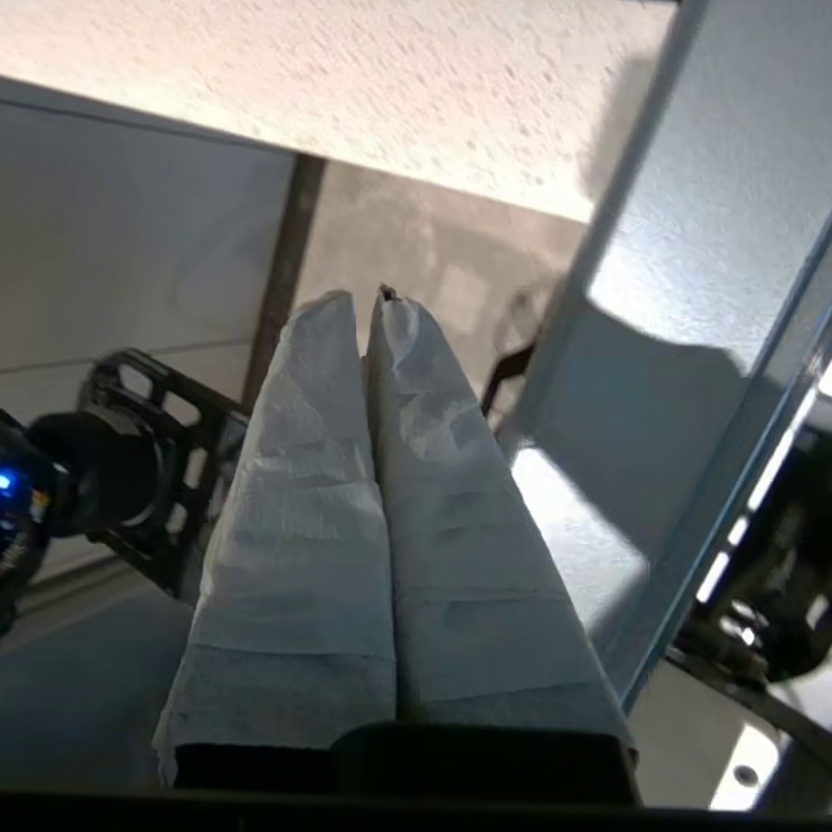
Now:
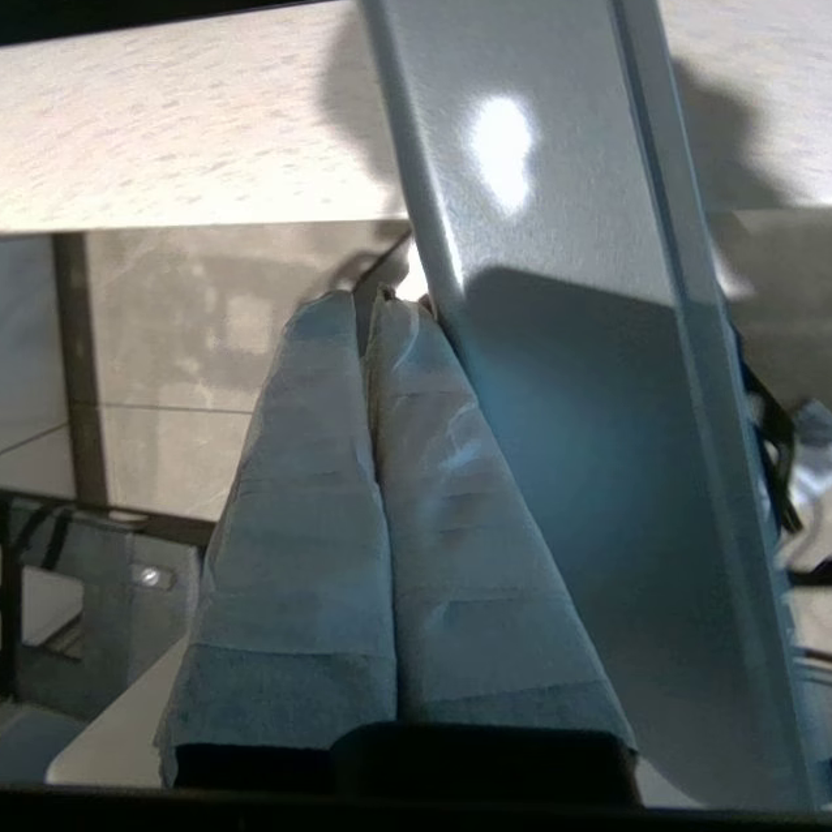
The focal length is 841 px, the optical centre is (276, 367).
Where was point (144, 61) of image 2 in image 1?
[532, 24]
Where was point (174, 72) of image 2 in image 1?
[562, 43]
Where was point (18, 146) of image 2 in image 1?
[366, 75]
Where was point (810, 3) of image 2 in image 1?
out of view
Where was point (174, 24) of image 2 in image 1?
out of view
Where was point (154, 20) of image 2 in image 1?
out of view
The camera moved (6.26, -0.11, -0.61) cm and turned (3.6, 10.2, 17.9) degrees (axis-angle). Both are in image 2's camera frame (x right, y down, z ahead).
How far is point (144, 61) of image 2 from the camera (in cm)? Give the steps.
Same point in image 1: (532, 24)
Lens distortion: small
With the camera's turn undone = (532, 24) rotated by (-3.6, -10.2, -17.9) degrees = (271, 55)
Shift in x = 271 - 144 = 127 px
Pixels from centre = 271 - 276 = -5 px
Depth = (focal length · move right - pixels from centre · move ahead) / shift = (841 · 6.26 - (-5) · (-0.61)) / 127 = (5264.66 - 3.05) / 127 = 5261.61 / 127 = 41.4 cm
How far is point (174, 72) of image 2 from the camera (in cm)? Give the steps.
Same point in image 1: (562, 43)
Lens distortion: small
With the camera's turn undone = (562, 43) rotated by (-3.6, -10.2, -17.9) degrees = (303, 66)
Shift in x = 303 - 174 = 129 px
Pixels from centre = 303 - 276 = 27 px
Depth = (focal length · move right - pixels from centre · move ahead) / shift = (841 · 6.26 - 27 · (-0.61)) / 129 = (5264.66 - (-16.47)) / 129 = 5281.13 / 129 = 40.9 cm
